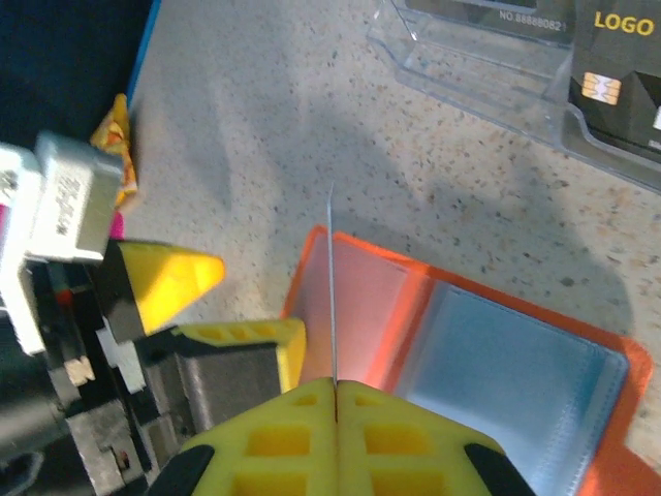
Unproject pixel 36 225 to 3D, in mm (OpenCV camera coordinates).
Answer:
(-102, -9, 138)

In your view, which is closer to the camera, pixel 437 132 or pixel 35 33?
pixel 437 132

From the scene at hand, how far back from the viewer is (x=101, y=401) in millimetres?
142

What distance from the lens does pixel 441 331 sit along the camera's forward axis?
6.71 inches

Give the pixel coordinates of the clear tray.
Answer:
[454,62]

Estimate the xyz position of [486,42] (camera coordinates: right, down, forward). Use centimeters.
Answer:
(7.1, -9.6, 18.3)

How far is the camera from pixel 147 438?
13.5 centimetres

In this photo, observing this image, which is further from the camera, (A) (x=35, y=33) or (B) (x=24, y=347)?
(A) (x=35, y=33)

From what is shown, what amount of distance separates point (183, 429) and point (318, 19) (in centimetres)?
26.6

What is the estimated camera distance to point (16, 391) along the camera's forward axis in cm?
14.3

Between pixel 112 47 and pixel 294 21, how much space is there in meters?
0.420

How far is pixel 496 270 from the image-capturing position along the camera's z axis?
16.0cm

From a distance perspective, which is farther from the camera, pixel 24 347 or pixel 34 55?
pixel 34 55

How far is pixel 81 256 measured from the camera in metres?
0.149

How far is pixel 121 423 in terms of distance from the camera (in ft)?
0.477

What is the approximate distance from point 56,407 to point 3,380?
0.78 inches

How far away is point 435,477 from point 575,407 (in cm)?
10.1

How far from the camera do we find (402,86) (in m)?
0.213
